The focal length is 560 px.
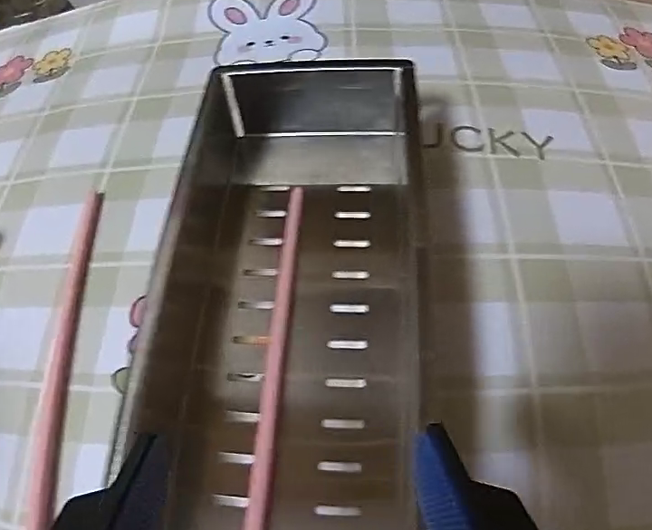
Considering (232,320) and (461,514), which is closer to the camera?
(461,514)

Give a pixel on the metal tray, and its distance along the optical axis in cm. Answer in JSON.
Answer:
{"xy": [390, 343], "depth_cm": 21.3}

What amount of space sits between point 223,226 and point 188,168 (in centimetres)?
4.0

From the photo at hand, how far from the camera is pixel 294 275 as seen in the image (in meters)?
0.233

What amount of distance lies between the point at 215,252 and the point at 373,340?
0.080m

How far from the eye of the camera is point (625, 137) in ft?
0.905

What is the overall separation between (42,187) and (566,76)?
0.312 m

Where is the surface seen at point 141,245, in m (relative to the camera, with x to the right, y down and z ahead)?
(-0.085, -0.010, 0.249)

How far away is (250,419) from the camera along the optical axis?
7.83 inches

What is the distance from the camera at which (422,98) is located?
297 mm

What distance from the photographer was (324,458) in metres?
0.189

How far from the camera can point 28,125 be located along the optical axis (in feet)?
1.037

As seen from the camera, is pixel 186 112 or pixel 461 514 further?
pixel 186 112

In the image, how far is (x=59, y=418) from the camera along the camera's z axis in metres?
0.202

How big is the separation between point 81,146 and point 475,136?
0.217 m

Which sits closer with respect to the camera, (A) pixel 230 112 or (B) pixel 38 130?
(A) pixel 230 112

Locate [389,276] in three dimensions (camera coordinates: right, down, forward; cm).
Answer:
(2.6, 0.5, 23.1)

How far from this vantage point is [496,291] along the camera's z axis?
223 millimetres
